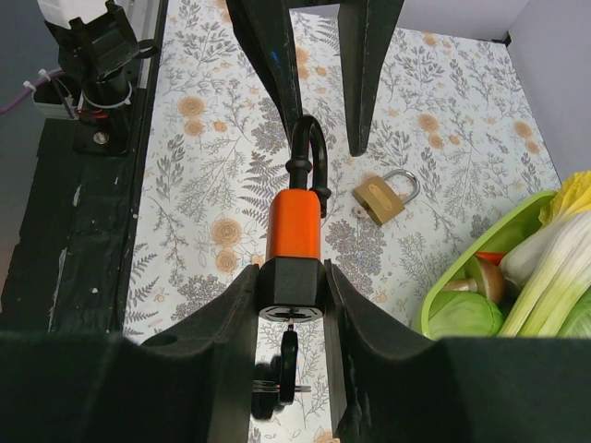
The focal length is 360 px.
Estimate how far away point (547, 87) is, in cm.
70.2
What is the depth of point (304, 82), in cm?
62.1
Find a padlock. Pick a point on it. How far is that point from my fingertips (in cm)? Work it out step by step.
Where the fingertips would meet: pixel (292, 272), depth ≈ 14.9 cm
Padlock: pixel (374, 194), depth ≈ 53.5 cm
Ahead = object depth - fingertip depth = 53.5 - 14.9 = 38.6 cm
Right of the fingertips ≈ 11.7 cm
Down from the fingertips ≈ -6.5 cm
Total distance = sqrt(ahead^2 + right^2 + down^2) = sqrt(38.6^2 + 11.7^2 + (-6.5)^2) = 40.9 cm
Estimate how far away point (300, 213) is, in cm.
12.3
